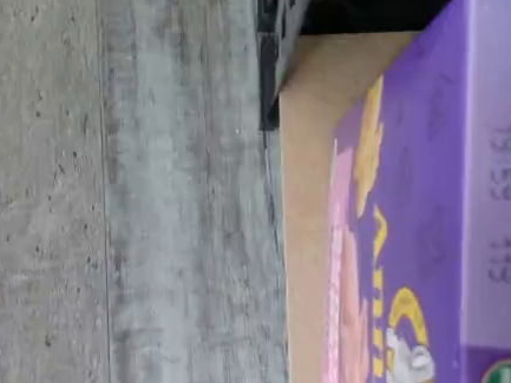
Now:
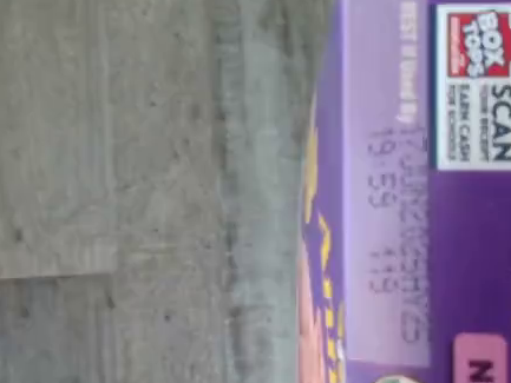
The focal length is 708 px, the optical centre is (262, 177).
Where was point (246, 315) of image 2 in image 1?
[134, 339]
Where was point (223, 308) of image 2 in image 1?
[110, 331]
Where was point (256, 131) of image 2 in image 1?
[149, 143]
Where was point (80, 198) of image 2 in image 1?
out of view
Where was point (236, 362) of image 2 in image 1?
out of view
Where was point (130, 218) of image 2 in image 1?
[11, 235]
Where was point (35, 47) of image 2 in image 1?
out of view
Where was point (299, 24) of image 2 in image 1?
[196, 32]
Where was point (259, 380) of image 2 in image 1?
out of view
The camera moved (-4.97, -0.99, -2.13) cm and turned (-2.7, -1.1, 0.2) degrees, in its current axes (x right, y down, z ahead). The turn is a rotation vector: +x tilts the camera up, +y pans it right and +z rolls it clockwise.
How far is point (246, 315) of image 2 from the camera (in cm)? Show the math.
In image 1: (134, 339)
Lens distortion: small
With the camera's turn undone = (134, 339) rotated by (2.7, 1.1, -0.2) degrees = (150, 304)
Disparity in x = 150 - 246 = -96 px
Pixels from centre = 150 - 262 = -112 px
Depth = (focal length · move right - pixels from centre · move ahead) / disparity = (708 · (-4.97) - (-112) · (-2.13)) / (-96) = (-3518.76 - 238.56) / (-96) = -3757.32 / (-96) = 39.1 cm
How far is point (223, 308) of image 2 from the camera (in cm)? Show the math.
In image 1: (110, 331)
Lens distortion: small
With the camera's turn undone = (110, 331) rotated by (2.7, 1.1, -0.2) degrees = (126, 296)
Disparity in x = 126 - 223 = -97 px
Pixels from centre = 126 - 262 = -136 px
Depth = (focal length · move right - pixels from centre · move ahead) / disparity = (708 · (-4.97) - (-136) · (-2.13)) / (-97) = (-3518.76 - 289.68) / (-97) = -3808.44 / (-97) = 39.3 cm
